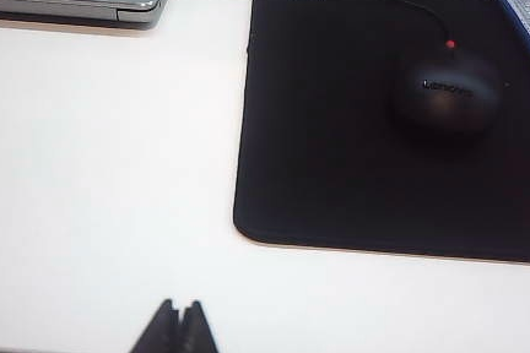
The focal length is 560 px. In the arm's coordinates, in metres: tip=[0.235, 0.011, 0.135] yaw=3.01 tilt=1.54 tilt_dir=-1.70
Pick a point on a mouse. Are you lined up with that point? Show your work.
Mouse: pixel (445, 91)
Spot straight below the gripper: below the image
Gap right in the image: about 0.125 m
Gap up in the image: about 0.211 m
Image right, in the arm's axes = (cos(yaw), sin(yaw)) = (cos(3.01), sin(3.01)) = (-0.991, 0.131)
Image up, in the arm's axes = (-sin(yaw), cos(yaw)) = (-0.131, -0.991)
Move = gap right * image right + gap up * image up = 0.125 * (-0.991, 0.131) + 0.211 * (-0.131, -0.991) = (-0.152, -0.193) m
Target = tip + move = (0.235, 0.011) + (-0.152, -0.193) = (0.083, -0.182) m
Distance to move = sqrt((-0.152)^2 + (-0.193)^2) = 0.246 m
Lined up (within 0.02 m)? 0.246 >= 0.02, so no
